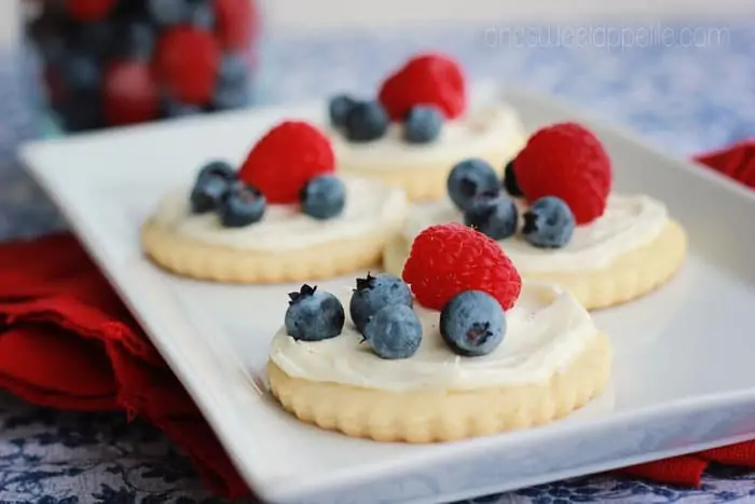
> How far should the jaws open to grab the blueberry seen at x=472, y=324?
Around 1.3 cm across.
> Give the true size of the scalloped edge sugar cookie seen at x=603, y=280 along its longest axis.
I'd say 6.9 cm.
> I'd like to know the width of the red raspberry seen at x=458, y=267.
Around 2.4 cm across.
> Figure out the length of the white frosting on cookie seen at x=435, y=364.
I'd say 6.5 cm.
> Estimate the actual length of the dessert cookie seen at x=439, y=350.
Best guess, 6.9 cm.
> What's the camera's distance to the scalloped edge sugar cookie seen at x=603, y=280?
Around 46.4 cm.
